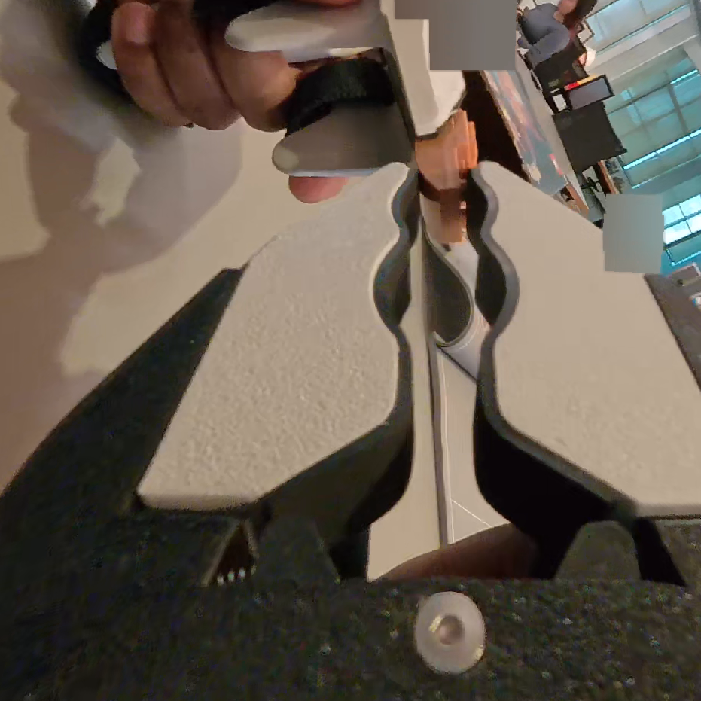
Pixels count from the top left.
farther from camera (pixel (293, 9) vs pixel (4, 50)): Pixel (4, 50)
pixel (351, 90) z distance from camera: 7.8 inches
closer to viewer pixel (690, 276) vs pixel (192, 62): Pixel (192, 62)
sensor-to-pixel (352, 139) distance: 7.5 inches
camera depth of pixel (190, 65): 7.8 inches
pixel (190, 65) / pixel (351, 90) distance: 2.1 inches
